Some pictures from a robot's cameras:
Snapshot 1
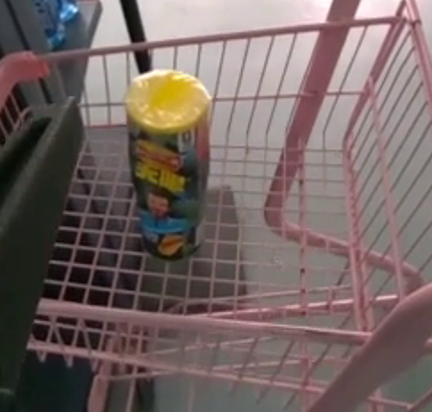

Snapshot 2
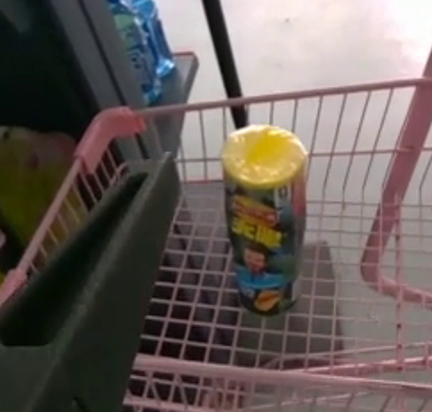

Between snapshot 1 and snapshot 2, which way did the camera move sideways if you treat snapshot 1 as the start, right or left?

left

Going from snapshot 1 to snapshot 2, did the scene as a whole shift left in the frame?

no

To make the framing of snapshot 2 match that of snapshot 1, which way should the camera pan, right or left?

right

